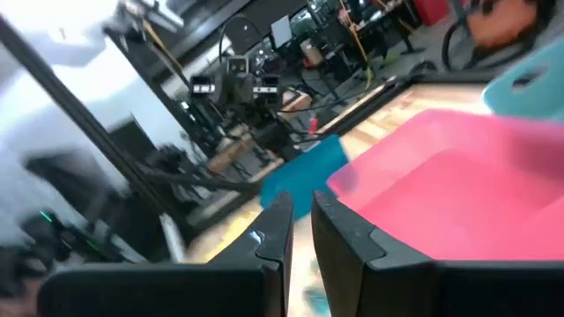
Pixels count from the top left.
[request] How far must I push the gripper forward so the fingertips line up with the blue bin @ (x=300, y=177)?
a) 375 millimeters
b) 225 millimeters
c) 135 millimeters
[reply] a
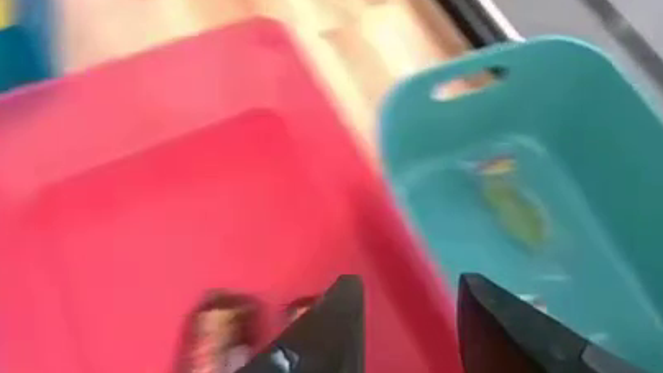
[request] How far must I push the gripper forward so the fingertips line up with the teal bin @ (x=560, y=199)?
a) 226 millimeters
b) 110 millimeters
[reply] a
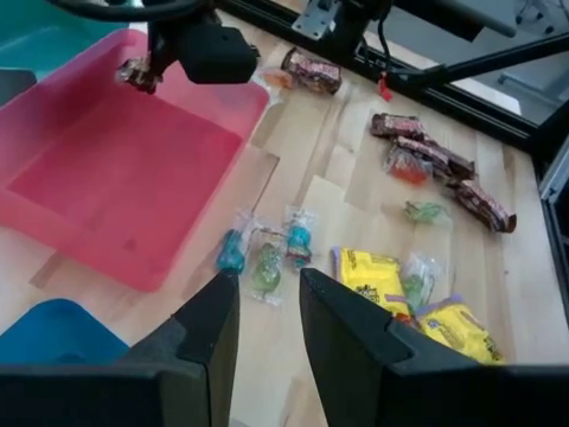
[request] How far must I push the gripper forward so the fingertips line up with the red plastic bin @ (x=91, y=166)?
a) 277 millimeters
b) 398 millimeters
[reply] a
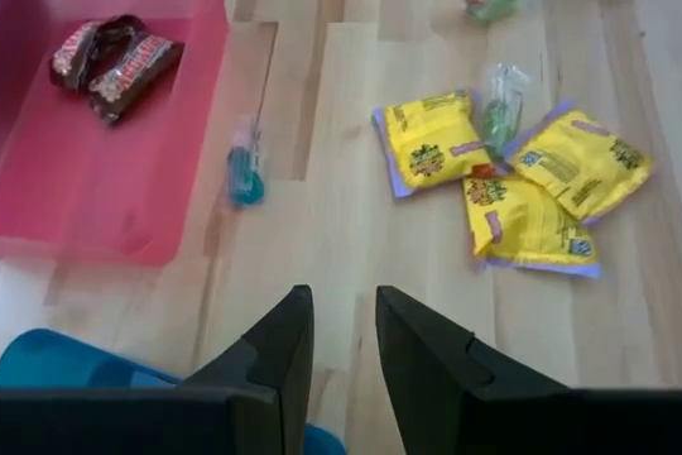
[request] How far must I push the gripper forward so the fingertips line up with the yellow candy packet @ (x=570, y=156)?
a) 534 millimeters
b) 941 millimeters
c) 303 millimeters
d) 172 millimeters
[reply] d
